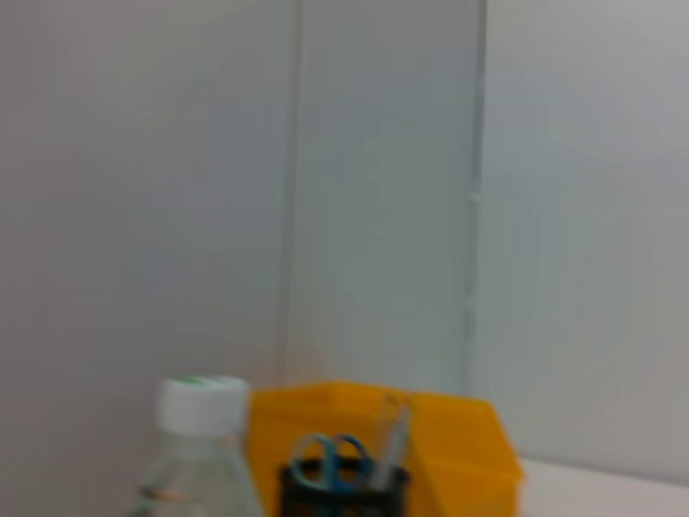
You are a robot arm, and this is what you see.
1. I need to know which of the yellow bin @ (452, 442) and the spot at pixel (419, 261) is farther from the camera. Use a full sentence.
Of the yellow bin @ (452, 442) and the spot at pixel (419, 261), the one sitting further away is the spot at pixel (419, 261).
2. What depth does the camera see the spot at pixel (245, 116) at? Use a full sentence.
Looking through the camera, the spot at pixel (245, 116) is about 0.61 m away.
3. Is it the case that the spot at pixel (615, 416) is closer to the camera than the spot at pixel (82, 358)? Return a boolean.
False
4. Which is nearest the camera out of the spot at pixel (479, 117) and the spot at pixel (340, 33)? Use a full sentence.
Measured from the camera, the closer of the spot at pixel (479, 117) and the spot at pixel (340, 33) is the spot at pixel (340, 33).
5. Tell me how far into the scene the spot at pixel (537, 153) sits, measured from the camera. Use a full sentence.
The distance between the lens and the spot at pixel (537, 153) is 0.90 m.
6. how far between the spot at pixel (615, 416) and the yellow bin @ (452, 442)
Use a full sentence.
The straight-line distance between the spot at pixel (615, 416) and the yellow bin @ (452, 442) is 0.34 m.
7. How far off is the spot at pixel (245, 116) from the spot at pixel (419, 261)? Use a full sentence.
The 3D distance between the spot at pixel (419, 261) and the spot at pixel (245, 116) comes to 0.35 m.
